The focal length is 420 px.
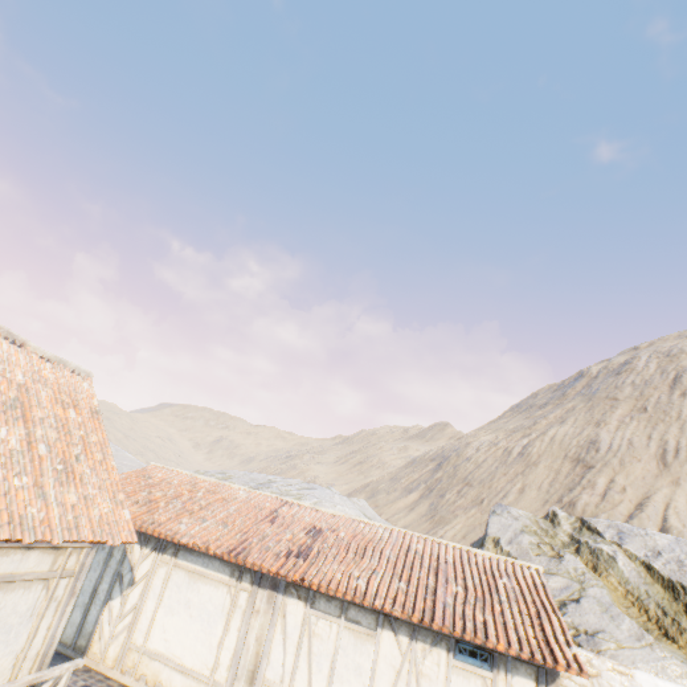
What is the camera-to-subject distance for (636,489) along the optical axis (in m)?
40.6

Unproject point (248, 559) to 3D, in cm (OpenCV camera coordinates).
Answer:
(-210, 460, 935)

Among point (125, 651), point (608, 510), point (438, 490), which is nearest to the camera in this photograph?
point (125, 651)

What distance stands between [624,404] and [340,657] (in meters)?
59.8

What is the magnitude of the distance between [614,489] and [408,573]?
3908cm

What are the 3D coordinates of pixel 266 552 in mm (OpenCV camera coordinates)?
(-1794, 4688, 9855)

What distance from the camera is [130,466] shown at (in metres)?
28.3

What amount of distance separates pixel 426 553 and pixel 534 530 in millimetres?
11478

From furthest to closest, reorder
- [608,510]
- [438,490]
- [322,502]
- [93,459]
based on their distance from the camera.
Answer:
1. [438,490]
2. [608,510]
3. [322,502]
4. [93,459]

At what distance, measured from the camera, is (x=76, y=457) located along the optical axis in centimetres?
809

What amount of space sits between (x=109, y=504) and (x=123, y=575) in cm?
351

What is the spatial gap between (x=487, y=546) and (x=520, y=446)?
42.1 m

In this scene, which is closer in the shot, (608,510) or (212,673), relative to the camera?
(212,673)

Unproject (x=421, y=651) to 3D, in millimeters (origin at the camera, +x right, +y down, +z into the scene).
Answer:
(1489, 6073, 9017)

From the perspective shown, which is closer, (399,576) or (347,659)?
(347,659)

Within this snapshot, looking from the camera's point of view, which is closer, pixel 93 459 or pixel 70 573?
pixel 70 573

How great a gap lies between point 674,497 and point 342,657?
1574 inches

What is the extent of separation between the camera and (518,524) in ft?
67.6

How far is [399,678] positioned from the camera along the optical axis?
8890 mm

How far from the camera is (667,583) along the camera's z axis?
15.6 metres

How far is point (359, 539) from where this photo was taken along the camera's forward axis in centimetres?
1155

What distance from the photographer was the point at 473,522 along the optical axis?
44991 millimetres

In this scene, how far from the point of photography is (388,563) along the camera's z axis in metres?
10.5
